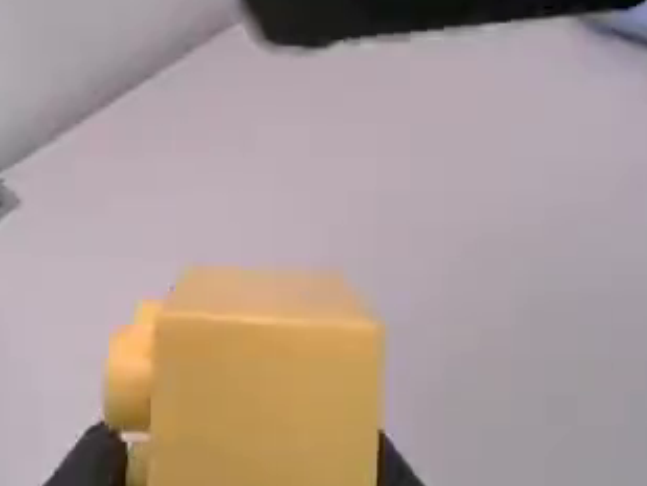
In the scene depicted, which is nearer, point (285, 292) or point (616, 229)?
point (285, 292)

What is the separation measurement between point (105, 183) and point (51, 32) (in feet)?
0.328

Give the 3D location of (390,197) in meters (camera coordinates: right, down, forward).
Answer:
(0.033, -0.023, 0.419)

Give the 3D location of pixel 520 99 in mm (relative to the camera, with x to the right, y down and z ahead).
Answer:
(110, -82, 472)

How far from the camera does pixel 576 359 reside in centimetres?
34.9

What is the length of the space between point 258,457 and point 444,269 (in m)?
0.323

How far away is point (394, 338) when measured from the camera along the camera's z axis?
1.176 ft

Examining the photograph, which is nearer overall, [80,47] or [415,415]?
[415,415]

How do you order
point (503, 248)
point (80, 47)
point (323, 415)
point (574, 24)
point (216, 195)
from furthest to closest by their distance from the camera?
point (574, 24) > point (80, 47) > point (216, 195) > point (503, 248) > point (323, 415)

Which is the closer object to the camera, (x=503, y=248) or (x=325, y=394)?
(x=325, y=394)

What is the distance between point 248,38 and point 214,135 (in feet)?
0.339

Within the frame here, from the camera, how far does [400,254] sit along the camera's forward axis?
392 millimetres

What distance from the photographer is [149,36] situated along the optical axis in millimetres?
517

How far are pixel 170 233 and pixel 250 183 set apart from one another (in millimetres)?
52

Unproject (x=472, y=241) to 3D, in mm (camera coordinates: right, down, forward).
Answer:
(69, -1, 397)

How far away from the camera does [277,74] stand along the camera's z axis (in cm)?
50.3

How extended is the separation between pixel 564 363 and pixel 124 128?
0.893 ft

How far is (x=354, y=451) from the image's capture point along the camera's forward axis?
69 mm

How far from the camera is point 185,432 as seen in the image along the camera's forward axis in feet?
0.221

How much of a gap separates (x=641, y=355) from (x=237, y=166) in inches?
8.45

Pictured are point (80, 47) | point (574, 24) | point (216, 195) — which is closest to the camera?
point (216, 195)

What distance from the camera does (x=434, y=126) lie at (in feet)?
1.505

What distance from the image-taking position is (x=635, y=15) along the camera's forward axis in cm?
51.2
